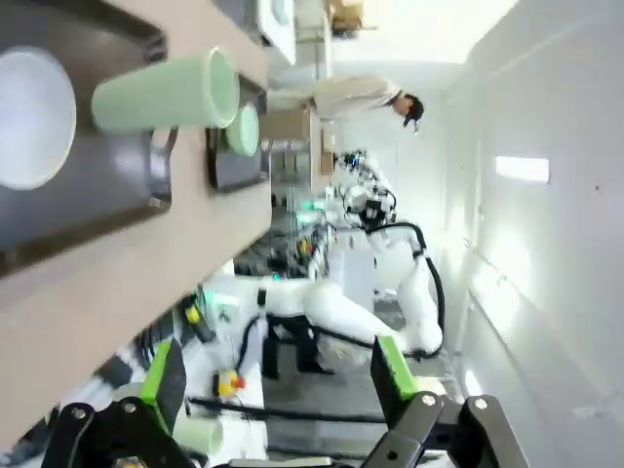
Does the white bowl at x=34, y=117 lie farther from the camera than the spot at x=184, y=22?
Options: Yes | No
No
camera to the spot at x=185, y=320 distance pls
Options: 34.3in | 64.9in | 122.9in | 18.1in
34.3in
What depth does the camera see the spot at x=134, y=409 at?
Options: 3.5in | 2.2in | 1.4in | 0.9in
3.5in
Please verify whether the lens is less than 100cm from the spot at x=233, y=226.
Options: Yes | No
Yes
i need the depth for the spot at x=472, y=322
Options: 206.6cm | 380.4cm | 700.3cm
380.4cm
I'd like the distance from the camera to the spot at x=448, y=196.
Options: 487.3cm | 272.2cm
487.3cm
